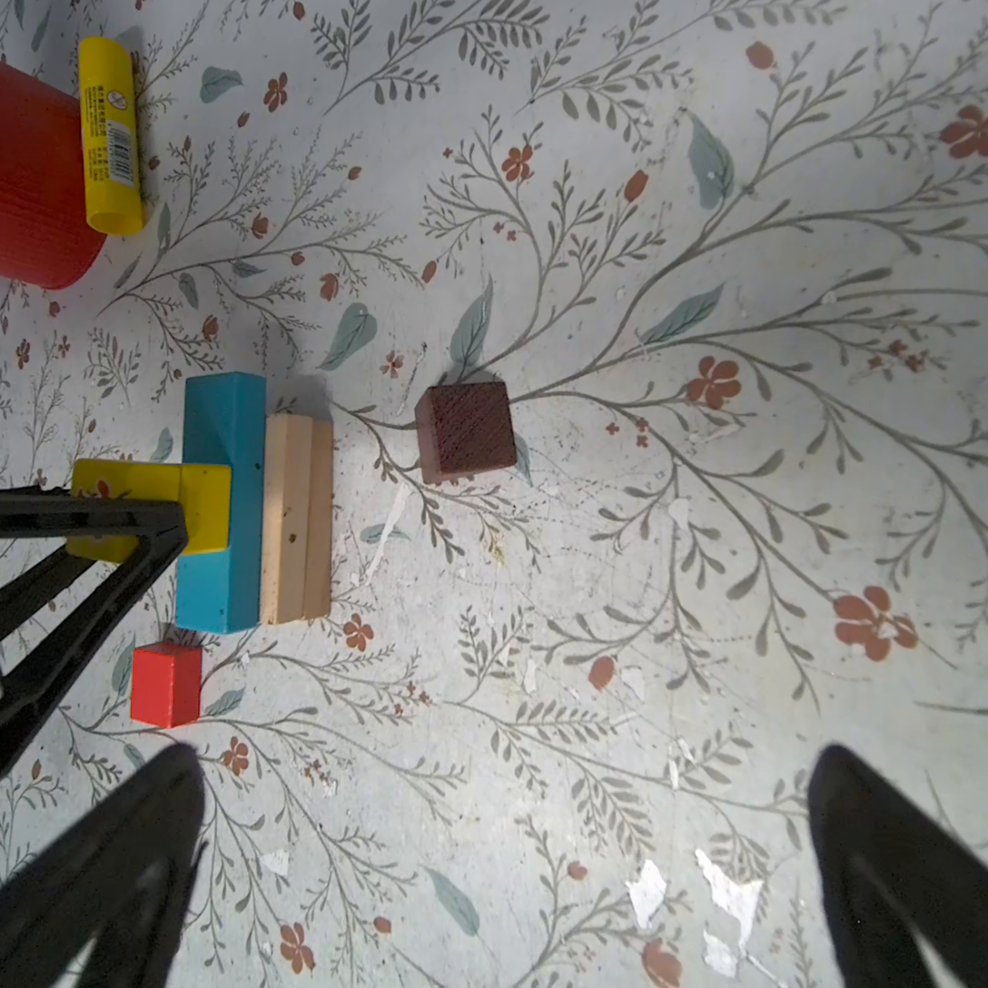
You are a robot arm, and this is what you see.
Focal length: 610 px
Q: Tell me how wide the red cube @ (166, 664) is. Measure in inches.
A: 1.3 inches
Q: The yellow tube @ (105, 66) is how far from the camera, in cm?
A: 32.6 centimeters
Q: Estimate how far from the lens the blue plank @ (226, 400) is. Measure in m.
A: 0.228 meters
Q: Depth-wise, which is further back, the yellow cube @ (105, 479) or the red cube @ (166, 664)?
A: the red cube
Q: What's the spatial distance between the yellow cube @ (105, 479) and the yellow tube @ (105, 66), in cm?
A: 24.6 centimeters
